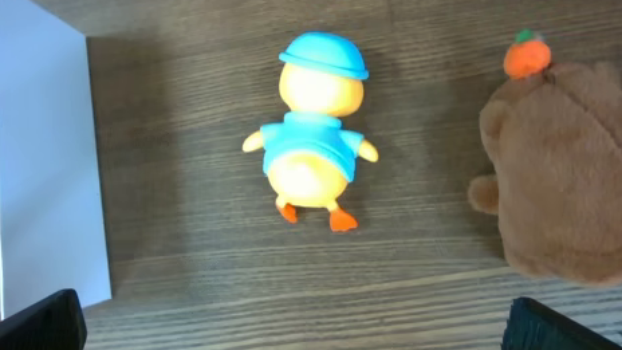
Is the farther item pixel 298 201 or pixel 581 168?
pixel 298 201

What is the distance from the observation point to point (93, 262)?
27.9cm

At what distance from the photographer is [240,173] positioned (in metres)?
0.29

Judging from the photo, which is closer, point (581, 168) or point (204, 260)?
point (581, 168)

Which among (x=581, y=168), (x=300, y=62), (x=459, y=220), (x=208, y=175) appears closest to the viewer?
(x=581, y=168)

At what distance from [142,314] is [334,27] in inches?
9.06

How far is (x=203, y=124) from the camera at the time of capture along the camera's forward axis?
0.29 m

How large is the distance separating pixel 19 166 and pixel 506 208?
0.850ft

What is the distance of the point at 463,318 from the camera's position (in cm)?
26.6

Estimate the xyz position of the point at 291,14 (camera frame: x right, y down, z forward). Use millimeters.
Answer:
(-14, -111, 295)

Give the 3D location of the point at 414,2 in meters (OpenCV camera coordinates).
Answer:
(0.069, -0.116, 0.286)

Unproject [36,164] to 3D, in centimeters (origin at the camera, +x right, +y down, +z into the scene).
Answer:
(-15.5, -0.6, 24.1)

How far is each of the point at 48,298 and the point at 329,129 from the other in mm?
183

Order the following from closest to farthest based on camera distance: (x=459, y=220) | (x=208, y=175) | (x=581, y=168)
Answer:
(x=581, y=168) → (x=459, y=220) → (x=208, y=175)

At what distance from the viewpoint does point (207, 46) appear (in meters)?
0.30

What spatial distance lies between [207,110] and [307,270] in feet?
0.41

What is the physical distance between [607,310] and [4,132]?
0.35 meters

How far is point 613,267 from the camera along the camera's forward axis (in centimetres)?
19.5

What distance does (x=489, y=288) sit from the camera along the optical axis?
26.6 cm

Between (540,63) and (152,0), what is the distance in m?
0.26

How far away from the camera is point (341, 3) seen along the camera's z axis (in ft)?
0.96

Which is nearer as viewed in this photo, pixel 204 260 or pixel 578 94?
pixel 578 94

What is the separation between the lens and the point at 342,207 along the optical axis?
0.28m
